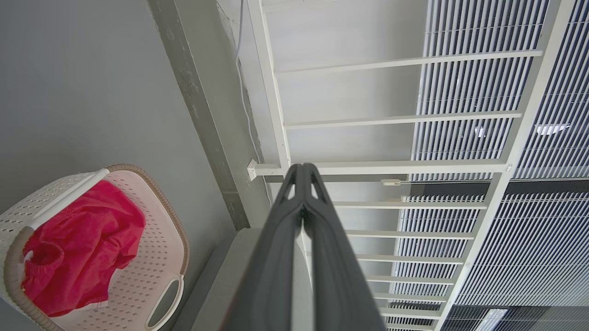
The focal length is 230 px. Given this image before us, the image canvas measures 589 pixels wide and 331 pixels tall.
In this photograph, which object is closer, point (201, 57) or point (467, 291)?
point (201, 57)

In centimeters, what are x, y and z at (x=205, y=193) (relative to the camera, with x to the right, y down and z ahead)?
(-30.2, 12.3, 77.1)

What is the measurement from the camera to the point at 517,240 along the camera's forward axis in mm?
1005

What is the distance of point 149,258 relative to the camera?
46.5 centimetres

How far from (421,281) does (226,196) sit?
103.9cm

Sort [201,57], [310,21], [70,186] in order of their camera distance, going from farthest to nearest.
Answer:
[310,21]
[201,57]
[70,186]

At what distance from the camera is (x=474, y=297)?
1.254 meters

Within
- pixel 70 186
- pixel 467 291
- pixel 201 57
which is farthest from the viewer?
pixel 467 291

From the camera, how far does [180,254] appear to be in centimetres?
47.4

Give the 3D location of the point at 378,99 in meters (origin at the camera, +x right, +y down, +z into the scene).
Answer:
(0.361, -0.249, 0.958)

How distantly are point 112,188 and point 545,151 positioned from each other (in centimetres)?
134.7

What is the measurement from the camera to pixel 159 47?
0.587 metres

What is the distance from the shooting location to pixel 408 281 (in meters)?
1.117

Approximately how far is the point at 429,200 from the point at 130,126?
3.680 feet

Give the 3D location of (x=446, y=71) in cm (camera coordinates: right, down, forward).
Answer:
(46.0, -25.9, 67.0)

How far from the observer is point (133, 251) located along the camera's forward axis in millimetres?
411

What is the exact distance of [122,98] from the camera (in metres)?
0.487

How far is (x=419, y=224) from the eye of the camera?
1.032 meters

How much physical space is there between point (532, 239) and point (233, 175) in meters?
1.387

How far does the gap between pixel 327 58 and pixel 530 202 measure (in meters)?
1.057

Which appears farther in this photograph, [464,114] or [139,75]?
[464,114]

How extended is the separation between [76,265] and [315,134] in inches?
34.94

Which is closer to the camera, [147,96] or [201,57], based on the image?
[147,96]
